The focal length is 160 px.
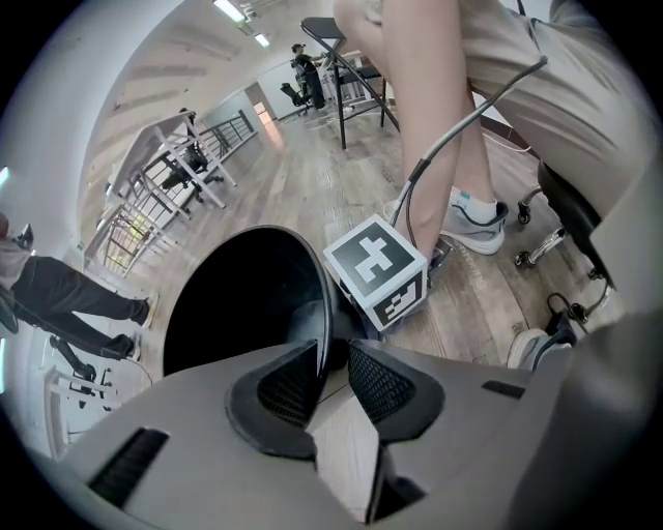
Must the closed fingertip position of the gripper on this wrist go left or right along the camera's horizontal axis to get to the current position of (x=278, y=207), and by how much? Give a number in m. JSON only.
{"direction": "left", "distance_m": 0.258}

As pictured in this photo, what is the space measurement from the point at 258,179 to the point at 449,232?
3.986 feet

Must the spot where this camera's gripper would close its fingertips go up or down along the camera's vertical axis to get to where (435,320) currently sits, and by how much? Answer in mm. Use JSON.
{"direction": "down", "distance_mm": 56}

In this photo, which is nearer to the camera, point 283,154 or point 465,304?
point 465,304

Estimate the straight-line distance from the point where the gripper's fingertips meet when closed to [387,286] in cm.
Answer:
5.0

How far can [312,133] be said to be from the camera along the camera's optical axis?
132.4 centimetres

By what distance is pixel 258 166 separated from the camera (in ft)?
4.042

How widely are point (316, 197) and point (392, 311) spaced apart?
1.942 feet

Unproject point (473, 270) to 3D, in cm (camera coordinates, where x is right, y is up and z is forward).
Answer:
(31.8, -1.3, 28.1)

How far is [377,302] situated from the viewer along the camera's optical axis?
0.114 m

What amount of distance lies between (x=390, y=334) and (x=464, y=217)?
0.944 feet

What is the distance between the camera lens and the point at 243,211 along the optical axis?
2.615ft

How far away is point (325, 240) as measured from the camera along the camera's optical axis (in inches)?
18.52

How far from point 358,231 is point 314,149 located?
3.846ft

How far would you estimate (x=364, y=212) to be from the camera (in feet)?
1.577

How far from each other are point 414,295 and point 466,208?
0.872ft

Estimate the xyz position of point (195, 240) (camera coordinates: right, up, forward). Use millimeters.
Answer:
(-985, 175, 907)

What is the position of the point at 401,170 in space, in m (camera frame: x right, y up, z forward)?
(0.278, 0.383, 0.544)

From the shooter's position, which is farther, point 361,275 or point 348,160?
point 348,160

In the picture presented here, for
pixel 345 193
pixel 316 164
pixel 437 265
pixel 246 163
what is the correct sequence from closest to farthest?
1. pixel 437 265
2. pixel 345 193
3. pixel 316 164
4. pixel 246 163

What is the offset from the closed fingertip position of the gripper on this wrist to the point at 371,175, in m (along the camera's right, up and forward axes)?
(0.152, 0.423, 0.472)

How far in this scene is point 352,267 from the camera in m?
0.126

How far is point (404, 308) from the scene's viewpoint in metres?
0.143

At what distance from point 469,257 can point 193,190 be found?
9.101 feet

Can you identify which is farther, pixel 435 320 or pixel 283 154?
pixel 283 154

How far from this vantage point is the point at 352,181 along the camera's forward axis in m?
0.595

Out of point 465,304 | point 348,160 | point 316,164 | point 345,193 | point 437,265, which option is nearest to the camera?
point 437,265
